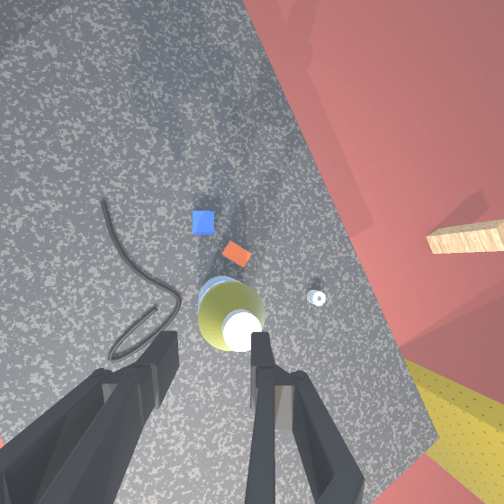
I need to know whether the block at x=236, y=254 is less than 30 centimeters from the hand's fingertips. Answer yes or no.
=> yes
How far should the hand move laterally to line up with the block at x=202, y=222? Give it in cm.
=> 4.7 centimeters to the left
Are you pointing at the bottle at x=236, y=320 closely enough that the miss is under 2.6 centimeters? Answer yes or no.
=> yes
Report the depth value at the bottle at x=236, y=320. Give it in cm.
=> 16.6 centimeters
